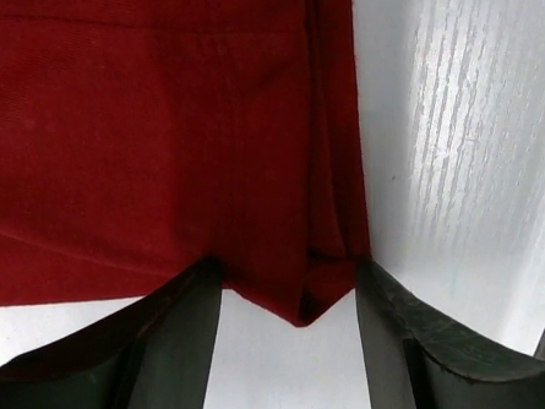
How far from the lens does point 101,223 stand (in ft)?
0.48

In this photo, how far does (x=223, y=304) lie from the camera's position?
0.16m

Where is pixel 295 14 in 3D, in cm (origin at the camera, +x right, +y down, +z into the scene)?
(0.5, -4.4, 11.1)

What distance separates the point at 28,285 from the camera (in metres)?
0.16

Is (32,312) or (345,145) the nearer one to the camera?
(345,145)

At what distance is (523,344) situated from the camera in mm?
157

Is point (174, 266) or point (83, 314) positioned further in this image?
point (83, 314)

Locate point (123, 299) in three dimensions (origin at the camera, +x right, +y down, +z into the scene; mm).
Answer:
(-51, 32, 166)

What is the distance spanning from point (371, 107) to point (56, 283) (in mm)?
117

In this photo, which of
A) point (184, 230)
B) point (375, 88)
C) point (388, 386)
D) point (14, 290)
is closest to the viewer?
point (388, 386)

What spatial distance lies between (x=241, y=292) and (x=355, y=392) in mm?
65

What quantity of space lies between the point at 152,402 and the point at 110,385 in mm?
20

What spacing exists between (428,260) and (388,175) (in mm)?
32

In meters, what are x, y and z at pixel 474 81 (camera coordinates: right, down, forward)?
(0.051, -0.031, 0.117)

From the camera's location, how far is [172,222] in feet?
0.47

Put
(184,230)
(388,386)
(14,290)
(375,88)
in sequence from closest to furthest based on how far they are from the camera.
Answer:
1. (388,386)
2. (375,88)
3. (184,230)
4. (14,290)

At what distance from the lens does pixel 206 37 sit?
0.12 metres

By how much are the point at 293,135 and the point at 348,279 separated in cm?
4.9

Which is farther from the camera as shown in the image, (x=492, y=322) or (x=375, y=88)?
(x=492, y=322)

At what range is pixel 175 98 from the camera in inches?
4.95

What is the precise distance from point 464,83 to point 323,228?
5.4 centimetres

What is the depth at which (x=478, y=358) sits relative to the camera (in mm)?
70

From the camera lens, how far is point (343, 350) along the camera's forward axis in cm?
16.7
